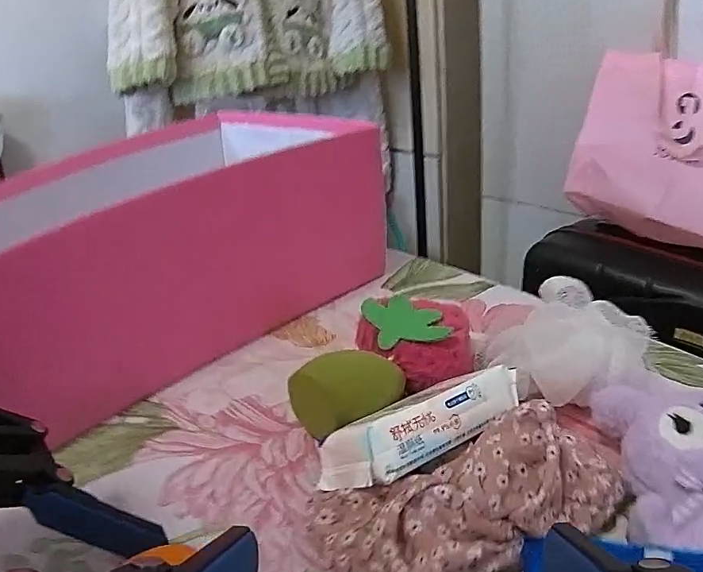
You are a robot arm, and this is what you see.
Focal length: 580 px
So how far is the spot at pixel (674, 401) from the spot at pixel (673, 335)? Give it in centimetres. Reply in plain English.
Taking depth into account, the spot at pixel (674, 401) and the spot at pixel (673, 335) are 56.6 cm apart.
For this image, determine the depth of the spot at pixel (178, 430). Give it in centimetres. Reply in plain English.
Relative to the camera, the spot at pixel (178, 430) sits at a depth of 28.4 cm.
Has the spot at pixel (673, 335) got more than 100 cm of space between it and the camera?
no
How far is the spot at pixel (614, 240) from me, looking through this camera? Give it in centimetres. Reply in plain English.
Seen from the camera, the spot at pixel (614, 240) lies at a depth of 82.2 cm.
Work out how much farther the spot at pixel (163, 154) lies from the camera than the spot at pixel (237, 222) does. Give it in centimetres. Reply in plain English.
Taking the spot at pixel (237, 222) as the reference, the spot at pixel (163, 154) is farther away by 16.4 cm.
